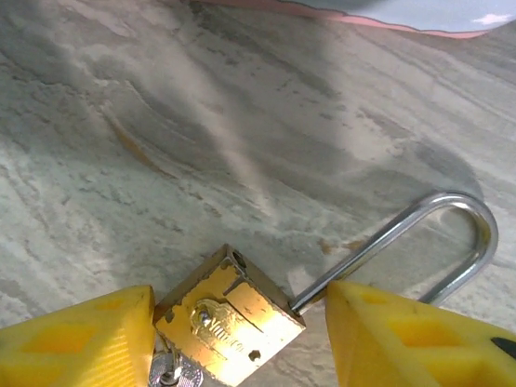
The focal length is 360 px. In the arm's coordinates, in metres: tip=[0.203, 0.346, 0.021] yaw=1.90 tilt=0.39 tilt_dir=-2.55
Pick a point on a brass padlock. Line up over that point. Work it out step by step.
Brass padlock: at (233, 326)
Spot straight below the gripper: (243, 301)
Error right in the image ≈ -0.002 m
Error up in the image ≈ -0.003 m
Image right, in the arm's axes = (cos(yaw), sin(yaw)) = (cos(1.90), sin(1.90)) = (-0.323, 0.946)
Image up, in the arm's axes = (-sin(yaw), cos(yaw)) = (-0.946, -0.323)
Move = error right × image right + error up × image up = -0.002 × (-0.323, 0.946) + (-0.003) × (-0.946, -0.323) = (0.003, -0.001) m
Target = tip + move = (0.203, 0.346) + (0.003, -0.001) = (0.206, 0.345) m
Distance to move = √(0.003² + (-0.001)²) = 0.003 m
Lined up to begin with (within 0.02 m)? 0.003 < 0.02, so yes
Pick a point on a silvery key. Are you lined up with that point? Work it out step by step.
Silvery key: at (171, 374)
Spot straight below the gripper: (243, 301)
Error right in the image ≈ -0.022 m
Error up in the image ≈ -0.024 m
Image right, in the arm's axes = (cos(yaw), sin(yaw)) = (cos(1.90), sin(1.90)) = (-0.323, 0.946)
Image up, in the arm's axes = (-sin(yaw), cos(yaw)) = (-0.946, -0.323)
Move = error right × image right + error up × image up = -0.022 × (-0.323, 0.946) + (-0.024) × (-0.946, -0.323) = (0.030, -0.013) m
Target = tip + move = (0.203, 0.346) + (0.030, -0.013) = (0.233, 0.333) m
Distance to move = √(0.030² + (-0.013)²) = 0.033 m
Lined up (within 0.02 m)? 0.033 ≥ 0.02, so no
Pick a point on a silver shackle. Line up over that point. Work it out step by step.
Silver shackle: at (490, 231)
Spot straight below the gripper: (243, 301)
Error right in the image ≈ 0.064 m
Error up in the image ≈ 0.016 m
Image right, in the arm's axes = (cos(yaw), sin(yaw)) = (cos(1.90), sin(1.90)) = (-0.323, 0.946)
Image up, in the arm's axes = (-sin(yaw), cos(yaw)) = (-0.946, -0.323)
Move = error right × image right + error up × image up = 0.064 × (-0.323, 0.946) + 0.016 × (-0.946, -0.323) = (-0.036, 0.055) m
Target = tip + move = (0.203, 0.346) + (-0.036, 0.055) = (0.167, 0.401) m
Distance to move = √((-0.036)² + 0.055²) = 0.066 m
Lined up to begin with (within 0.02 m)? 0.066 ≥ 0.02, so no
